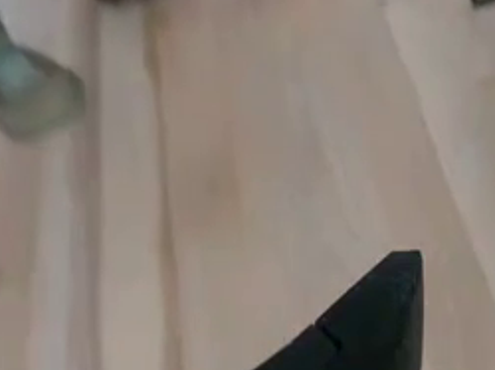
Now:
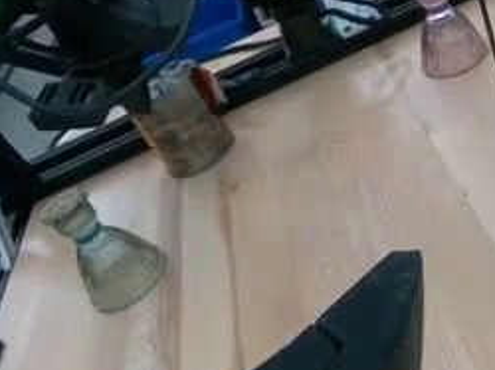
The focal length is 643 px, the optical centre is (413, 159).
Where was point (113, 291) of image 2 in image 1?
[22, 116]
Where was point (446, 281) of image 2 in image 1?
[385, 181]
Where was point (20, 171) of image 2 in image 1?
out of view
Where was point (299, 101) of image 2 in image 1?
out of view
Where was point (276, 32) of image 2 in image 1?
out of view
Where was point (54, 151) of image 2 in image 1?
out of view
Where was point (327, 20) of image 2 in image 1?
out of view
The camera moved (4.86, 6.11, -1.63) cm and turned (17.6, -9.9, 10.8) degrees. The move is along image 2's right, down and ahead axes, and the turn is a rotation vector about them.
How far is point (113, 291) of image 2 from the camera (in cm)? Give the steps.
Match in image 1: (22, 116)
Lens distortion: small
Corrected for the turn = (22, 116) rotated by (-17.6, 9.9, -10.8) degrees = (165, 373)
Shift in y = 373 - 291 = 82 px
Pixels from centre = 373 - 159 = 214 px
Depth = (focal length · move down - pixels from centre · move ahead) / shift = (643 · 6.11 - 214 · (-1.63)) / 82 = (3928.73 - (-348.82)) / 82 = 4277.55 / 82 = 52.2 cm
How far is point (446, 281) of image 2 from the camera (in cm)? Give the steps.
Match in image 1: (385, 181)
Lens distortion: small
Corrected for the turn = (385, 181) rotated by (-17.6, 9.9, -10.8) degrees = (523, 382)
Shift in y = 382 - 281 = 101 px
Pixels from centre = 382 - 159 = 223 px
Depth = (focal length · move down - pixels from centre · move ahead) / shift = (643 · 6.11 - 223 · (-1.63)) / 101 = (3928.73 - (-363.49)) / 101 = 4292.22 / 101 = 42.5 cm
